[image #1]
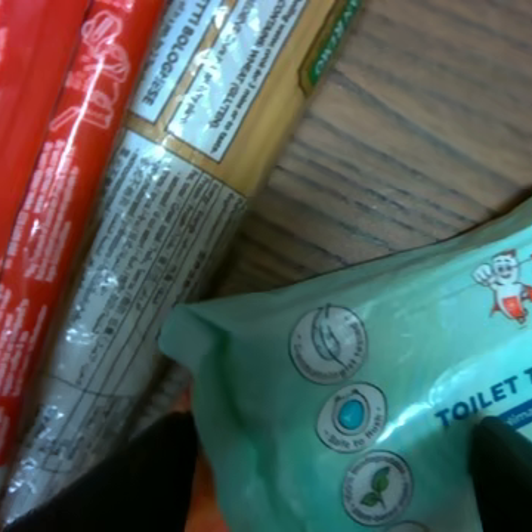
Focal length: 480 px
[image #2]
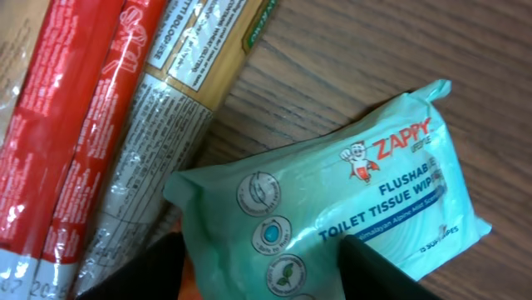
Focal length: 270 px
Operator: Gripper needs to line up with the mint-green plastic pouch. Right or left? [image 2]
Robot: Right.
